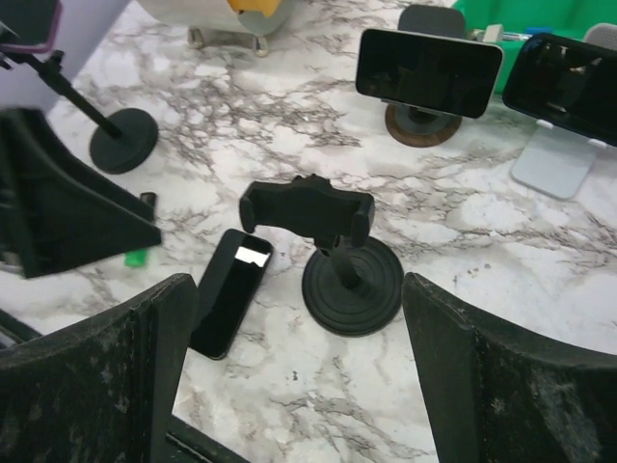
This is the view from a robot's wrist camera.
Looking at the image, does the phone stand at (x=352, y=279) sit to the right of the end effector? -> Yes
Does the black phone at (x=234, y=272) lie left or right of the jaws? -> Left
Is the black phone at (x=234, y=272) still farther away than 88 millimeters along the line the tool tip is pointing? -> Yes
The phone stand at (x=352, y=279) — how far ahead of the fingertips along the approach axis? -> Roughly 13.1 centimeters
